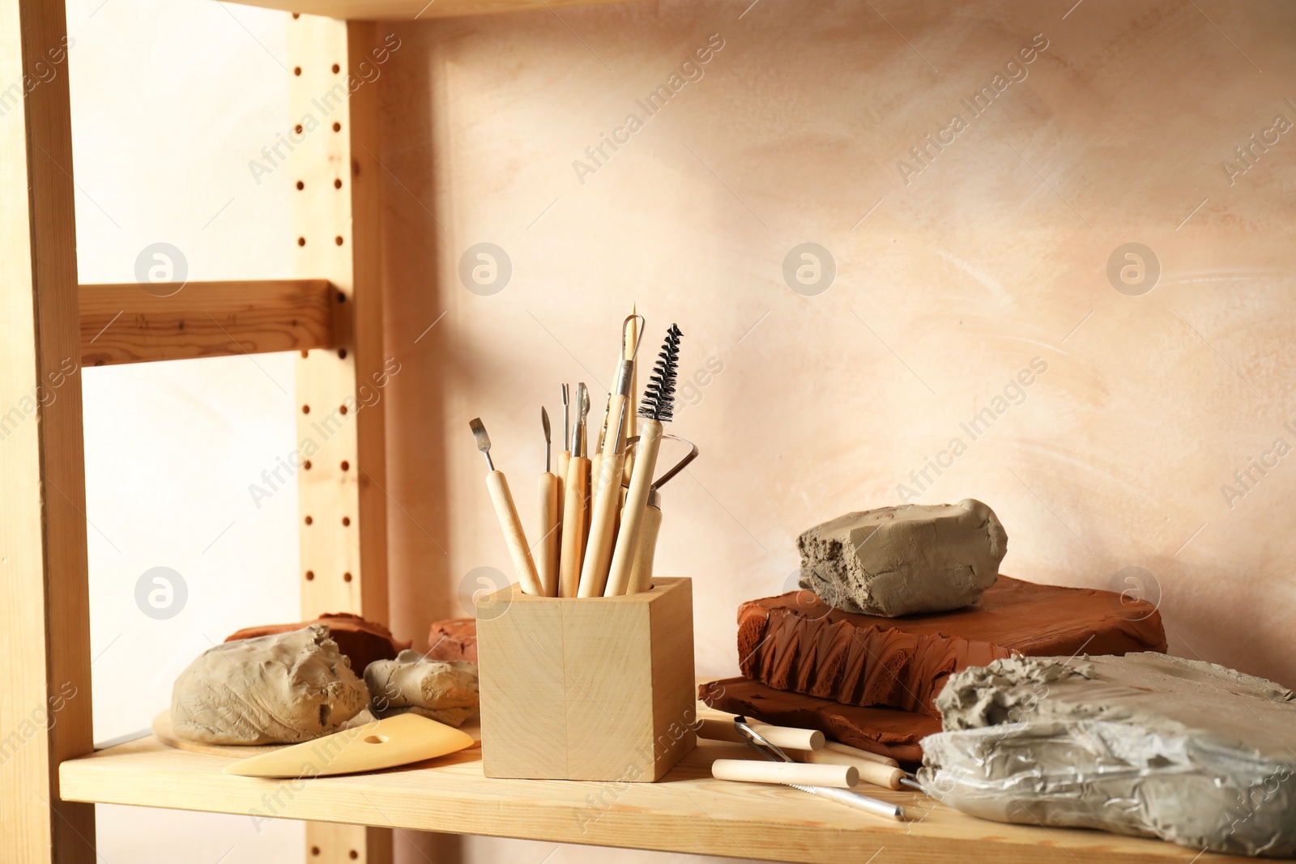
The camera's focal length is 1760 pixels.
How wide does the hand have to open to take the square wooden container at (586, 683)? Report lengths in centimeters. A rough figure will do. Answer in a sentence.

Width-wise, the square wooden container at (586, 683) comes in at 9 cm.

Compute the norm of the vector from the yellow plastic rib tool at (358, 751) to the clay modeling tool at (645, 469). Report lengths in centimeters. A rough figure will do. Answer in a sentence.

The direct distance between the yellow plastic rib tool at (358, 751) and the clay modeling tool at (645, 469) works out to 21 cm.

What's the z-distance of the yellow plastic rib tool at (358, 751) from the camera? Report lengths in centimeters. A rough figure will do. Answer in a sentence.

Along the camera's viewing axis, the yellow plastic rib tool at (358, 751) is 89 cm out.

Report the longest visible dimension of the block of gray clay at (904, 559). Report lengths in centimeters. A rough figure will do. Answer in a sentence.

Taking its longest dimension, the block of gray clay at (904, 559) measures about 11 cm.

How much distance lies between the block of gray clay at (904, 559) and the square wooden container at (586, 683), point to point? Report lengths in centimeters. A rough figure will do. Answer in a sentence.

The direct distance between the block of gray clay at (904, 559) and the square wooden container at (586, 683) works out to 19 cm.

